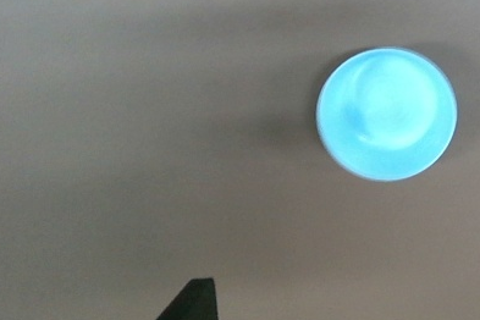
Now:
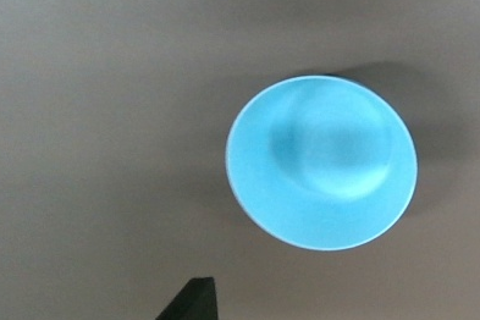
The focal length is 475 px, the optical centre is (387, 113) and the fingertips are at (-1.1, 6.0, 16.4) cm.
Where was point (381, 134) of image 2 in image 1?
[429, 100]
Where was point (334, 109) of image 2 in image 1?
[391, 79]
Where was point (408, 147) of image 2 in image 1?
[450, 111]
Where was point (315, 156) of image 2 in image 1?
[372, 117]
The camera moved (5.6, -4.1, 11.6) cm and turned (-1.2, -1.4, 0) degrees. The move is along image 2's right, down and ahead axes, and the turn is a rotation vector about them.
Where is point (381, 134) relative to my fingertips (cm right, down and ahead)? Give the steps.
In image 1: (429, 100)
Lens distortion: small
Corrected for the turn = (429, 100) rotated by (1.2, 1.4, 0) degrees = (441, 90)
Parallax in x = 441 - 381 = 60 px
Pixels from centre = 441 - 387 = 54 px
Depth = (focal length × move right - pixels from centre × move ahead) / parallax = (475 × 5.6 - 54 × 11.6) / 60 = (2660 - 626.4) / 60 = 2033.6 / 60 = 33.9 cm
Right of the camera = (x - centre x) × depth / focal length = (381 - 387) × 33.9 / 475 = -0.4 cm
Down from the camera = (y - centre y) × depth / focal length = (134 - 113) × 33.9 / 475 = 1.5 cm
Offset = (right, down, depth) - fingertips = (-0.4, 1.5, 33.9) - (-1.1, 6.0, 16.4) = (0.7, -4.5, 17.5) cm
Between the fingers? no
